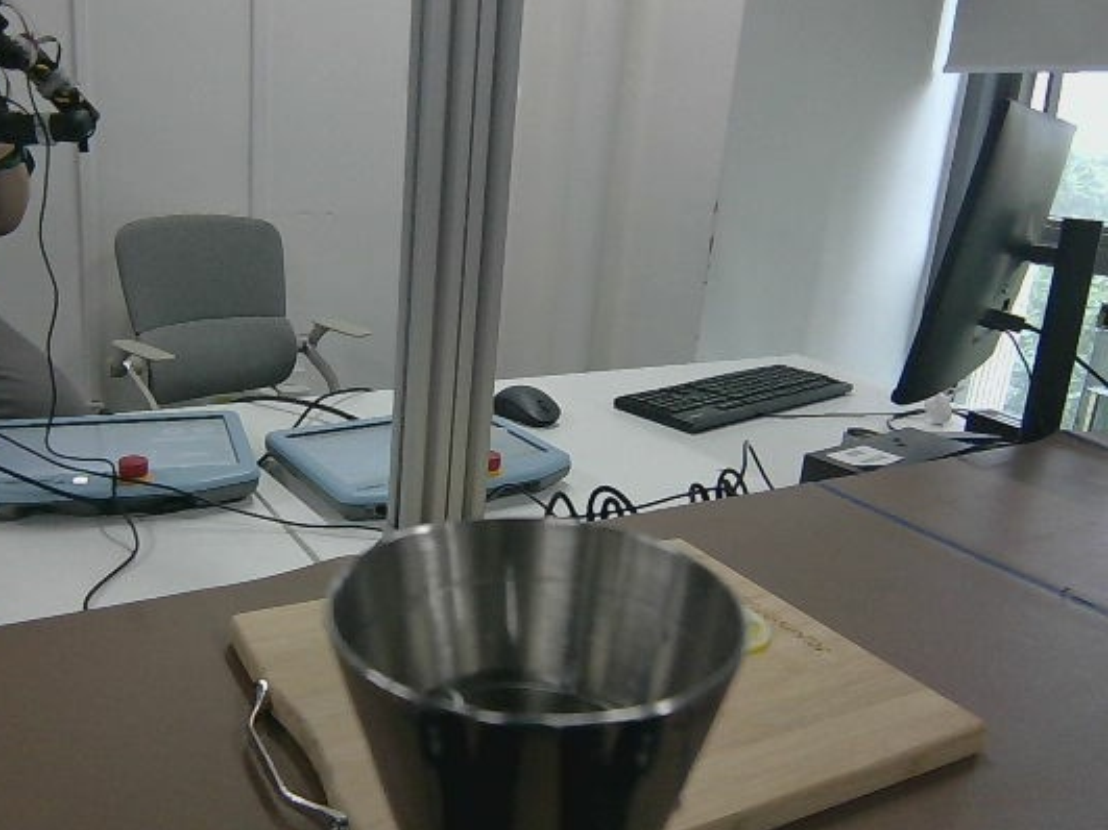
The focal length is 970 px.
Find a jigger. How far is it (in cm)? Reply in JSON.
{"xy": [539, 668], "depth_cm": 13.6}
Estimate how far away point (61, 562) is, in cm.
85.0
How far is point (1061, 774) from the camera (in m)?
0.49
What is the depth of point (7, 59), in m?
1.04
